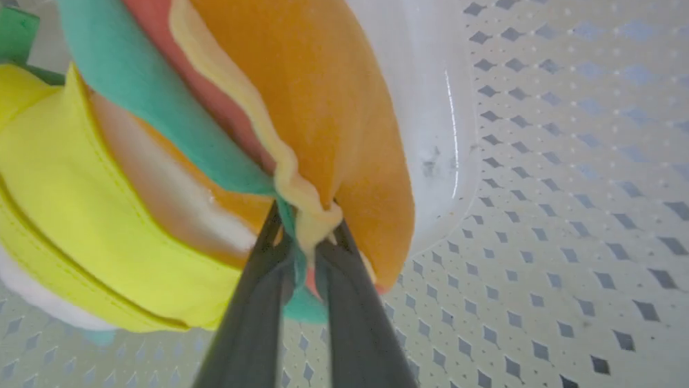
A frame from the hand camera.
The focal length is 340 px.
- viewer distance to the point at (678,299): 10.7 cm
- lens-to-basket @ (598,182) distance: 12.6 cm
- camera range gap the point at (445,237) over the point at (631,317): 8.1 cm
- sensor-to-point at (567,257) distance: 14.4 cm
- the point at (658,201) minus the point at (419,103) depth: -7.9 cm
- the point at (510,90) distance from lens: 14.9 cm
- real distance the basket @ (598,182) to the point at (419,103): 9.1 cm
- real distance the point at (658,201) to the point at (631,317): 4.1 cm
